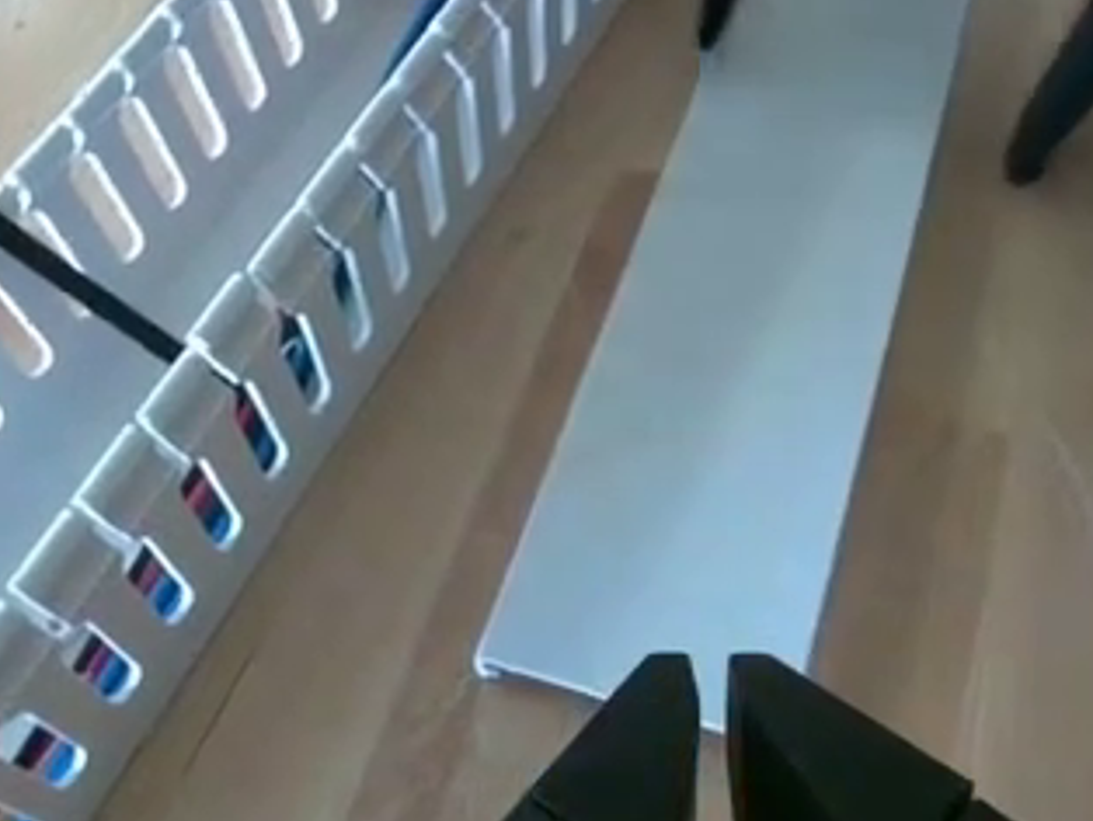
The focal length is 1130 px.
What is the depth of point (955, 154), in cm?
23.9
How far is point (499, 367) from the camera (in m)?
0.22
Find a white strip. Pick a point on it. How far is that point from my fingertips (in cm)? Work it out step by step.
Where the fingertips would meet: at (700, 707), depth ≈ 11.0 cm
White strip: at (677, 547), depth ≈ 19.7 cm
Forward = object depth - fingertip depth = 19.7 - 11.0 = 8.7 cm
Right of the fingertips ≈ 0.4 cm
Down from the fingertips ≈ -1.3 cm
Distance = √(forward² + right² + down²) = √(8.7² + 0.4² + (-1.3)²) = 8.8 cm
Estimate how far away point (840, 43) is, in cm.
25.4
